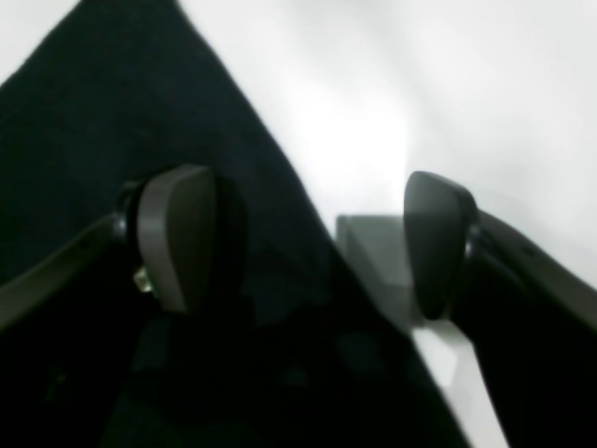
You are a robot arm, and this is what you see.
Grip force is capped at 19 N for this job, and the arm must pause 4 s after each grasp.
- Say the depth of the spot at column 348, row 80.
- 12.4 cm
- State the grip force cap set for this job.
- 19 N
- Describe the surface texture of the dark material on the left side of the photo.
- It looks soft and matte, with slight wrinkles and no clear printed pattern.
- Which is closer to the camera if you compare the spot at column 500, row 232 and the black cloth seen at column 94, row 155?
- the spot at column 500, row 232
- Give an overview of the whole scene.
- A blurry close-up shows two dark gripper fingers, held apart, reaching in from the lower left and lower right. A black, fabric-like material fills much of the left and bottom, and its edge runs diagonally across a plain white surface.
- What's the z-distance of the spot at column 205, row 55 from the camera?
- 13.2 cm
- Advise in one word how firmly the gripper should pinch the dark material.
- Gently
